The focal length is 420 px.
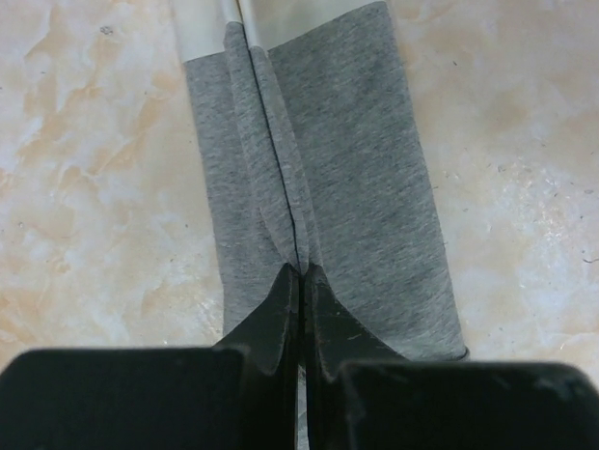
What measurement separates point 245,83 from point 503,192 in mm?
121

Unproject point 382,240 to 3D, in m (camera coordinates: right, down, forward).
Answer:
(0.037, 0.007, 0.185)

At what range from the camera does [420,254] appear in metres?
0.18

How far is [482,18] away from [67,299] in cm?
23.0

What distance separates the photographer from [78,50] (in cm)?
18.8

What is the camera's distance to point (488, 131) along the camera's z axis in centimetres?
17.4

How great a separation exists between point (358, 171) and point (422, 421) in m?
0.16

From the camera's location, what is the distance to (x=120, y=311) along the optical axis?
0.677ft

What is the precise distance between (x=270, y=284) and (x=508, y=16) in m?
0.15

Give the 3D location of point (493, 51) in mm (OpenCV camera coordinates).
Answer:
(80, -71, 169)

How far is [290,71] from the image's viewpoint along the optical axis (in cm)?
18.0

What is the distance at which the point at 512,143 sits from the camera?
0.17 metres

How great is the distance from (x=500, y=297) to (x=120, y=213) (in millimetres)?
180

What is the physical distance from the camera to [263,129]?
0.18 m

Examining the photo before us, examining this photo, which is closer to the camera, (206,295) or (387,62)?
(387,62)

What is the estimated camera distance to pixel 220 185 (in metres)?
0.19

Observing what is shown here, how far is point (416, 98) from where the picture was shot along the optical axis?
0.576 ft

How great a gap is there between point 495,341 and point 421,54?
131 mm

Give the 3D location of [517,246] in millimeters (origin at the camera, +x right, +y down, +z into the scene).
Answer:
(96, 9, 181)

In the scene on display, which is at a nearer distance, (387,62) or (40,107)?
(387,62)
